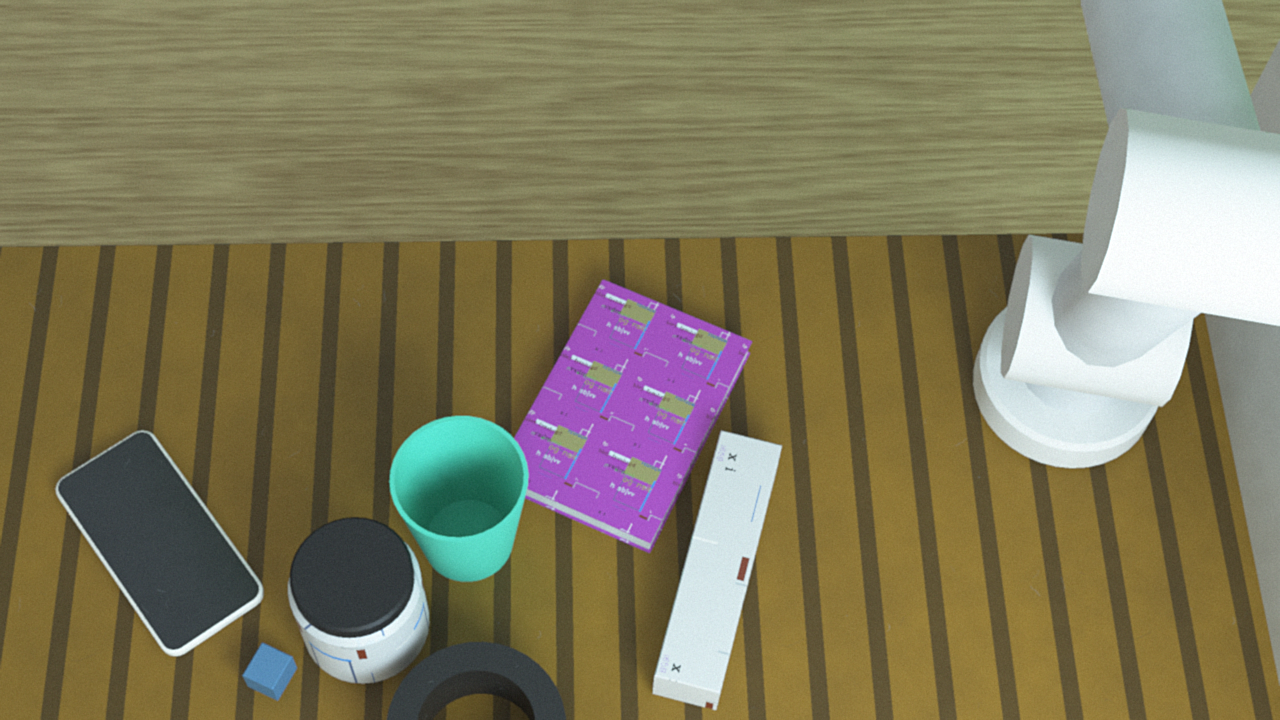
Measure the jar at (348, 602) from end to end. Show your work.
True size: about 8.2 cm
Edge pixels: (295, 616), (422, 584)
Apparent size = sqrt((422 - 295)^2 + (616 - 584)^2) = 131 px
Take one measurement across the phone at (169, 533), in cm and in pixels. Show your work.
True size: about 7.7 cm
Edge pixels: (111, 574), (206, 508)
Apparent size = sqrt((206 - 111)^2 + (574 - 508)^2) = 116 px
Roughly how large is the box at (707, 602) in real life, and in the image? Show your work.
True size: about 19.0 cm
Edge pixels: (683, 701), (749, 438)
Apparent size = sqrt((749 - 683)^2 + (701 - 438)^2) = 271 px
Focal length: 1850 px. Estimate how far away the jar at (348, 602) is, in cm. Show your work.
Depth = focal length * true size / apparent size = 1850 * 8.2 / 131 = 115.8 cm
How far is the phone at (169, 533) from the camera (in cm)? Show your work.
Depth = focal length * true size / apparent size = 1850 * 7.7 / 116 = 122.8 cm
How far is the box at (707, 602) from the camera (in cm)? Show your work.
Depth = focal length * true size / apparent size = 1850 * 19.0 / 271 = 129.7 cm
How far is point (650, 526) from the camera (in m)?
1.28
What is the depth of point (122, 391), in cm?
134.0
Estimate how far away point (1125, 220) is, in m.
0.94
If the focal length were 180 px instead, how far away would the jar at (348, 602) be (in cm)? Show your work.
Depth = focal length * true size / apparent size = 180 * 8.2 / 131 = 11.3 cm
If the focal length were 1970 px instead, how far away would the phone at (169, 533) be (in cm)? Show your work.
Depth = focal length * true size / apparent size = 1970 * 7.7 / 116 = 130.8 cm
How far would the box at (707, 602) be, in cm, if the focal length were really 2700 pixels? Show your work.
Depth = focal length * true size / apparent size = 2700 * 19.0 / 271 = 189.3 cm
